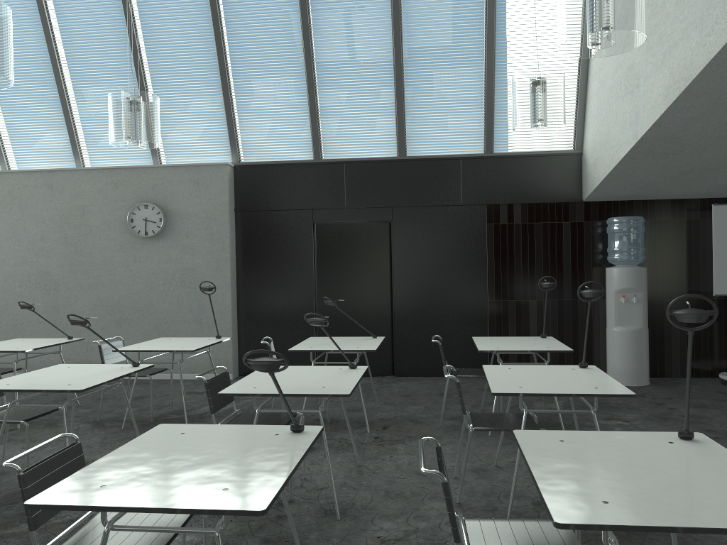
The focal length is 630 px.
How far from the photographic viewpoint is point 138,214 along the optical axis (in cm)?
737

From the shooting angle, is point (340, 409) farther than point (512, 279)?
No

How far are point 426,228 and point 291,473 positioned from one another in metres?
5.47

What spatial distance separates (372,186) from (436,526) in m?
4.74

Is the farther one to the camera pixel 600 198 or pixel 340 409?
pixel 600 198

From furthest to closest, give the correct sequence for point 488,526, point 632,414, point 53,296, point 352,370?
point 53,296
point 632,414
point 352,370
point 488,526

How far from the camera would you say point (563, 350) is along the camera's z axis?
467 cm

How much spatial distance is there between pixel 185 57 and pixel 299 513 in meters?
5.63

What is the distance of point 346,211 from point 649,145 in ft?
11.0

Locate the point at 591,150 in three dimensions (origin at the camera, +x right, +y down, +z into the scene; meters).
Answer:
(2.41, -1.29, 6.68)

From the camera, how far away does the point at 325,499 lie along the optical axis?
140 inches

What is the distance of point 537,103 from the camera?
424 cm

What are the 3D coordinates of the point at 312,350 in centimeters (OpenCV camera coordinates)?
(-40, 61, 493)

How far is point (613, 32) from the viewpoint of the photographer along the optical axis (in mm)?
2714

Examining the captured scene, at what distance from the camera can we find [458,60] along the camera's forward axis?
692cm

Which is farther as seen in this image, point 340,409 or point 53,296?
point 53,296

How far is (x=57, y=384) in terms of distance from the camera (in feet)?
11.8

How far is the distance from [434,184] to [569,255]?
1.71 m

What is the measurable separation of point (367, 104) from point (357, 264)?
1.83m

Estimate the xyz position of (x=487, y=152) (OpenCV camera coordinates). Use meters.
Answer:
(1.41, -1.36, 7.18)

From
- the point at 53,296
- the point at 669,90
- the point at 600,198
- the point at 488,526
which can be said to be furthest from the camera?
the point at 53,296

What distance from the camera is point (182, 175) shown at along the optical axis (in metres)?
7.39

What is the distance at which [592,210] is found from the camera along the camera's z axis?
7040mm
